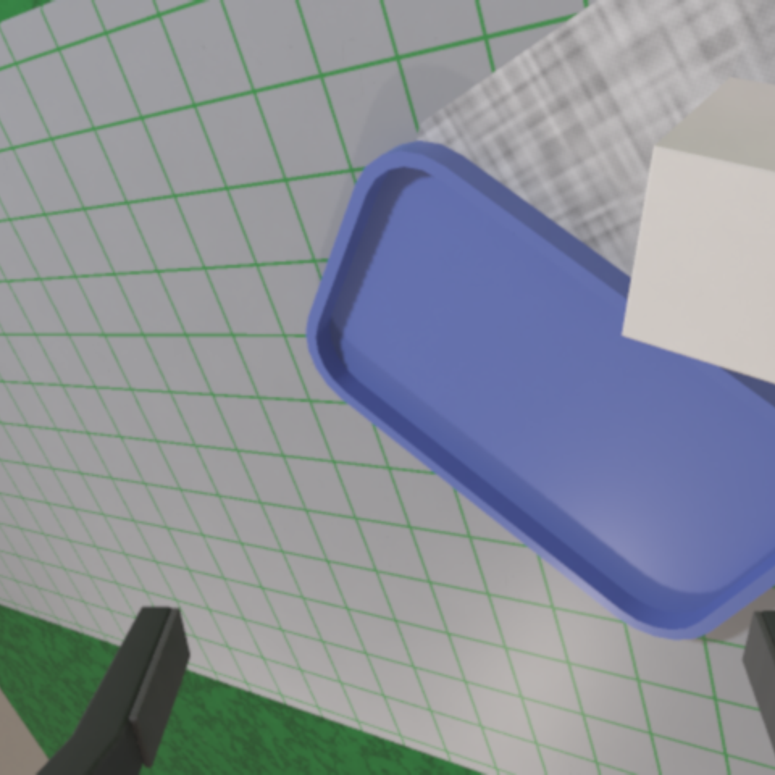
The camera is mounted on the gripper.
- lateral gap from the gripper to the tray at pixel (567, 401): 0.06 metres right
- sideways move to the spot at pixel (683, 473): 0.11 metres right
- the spot at pixel (666, 96) relative to gripper: 0.08 metres right, then 0.03 metres up, then 0.26 metres forward
- claw tip to the spot at pixel (620, 632) distance: 0.42 metres
- fingers to the tray forward along the tool axis: 0.28 metres
- the spot at pixel (683, 473) offset from the gripper tips along pointing direction: 0.25 metres
